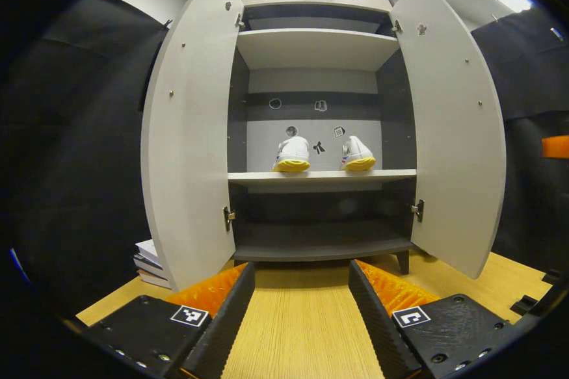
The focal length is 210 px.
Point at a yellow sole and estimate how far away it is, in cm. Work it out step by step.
Position in the image: (289, 166)
Opposite edges: (275, 166), (309, 166)
Apparent size = 309 - 275 = 34 px
Physical size ≈ 6.5 cm
Distance from the camera = focal length × physical size / apparent size = 210 × 6.5 / 34 = 40.1 cm
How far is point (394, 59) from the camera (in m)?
0.47
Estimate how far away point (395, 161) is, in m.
0.57
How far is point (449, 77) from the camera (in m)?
0.26
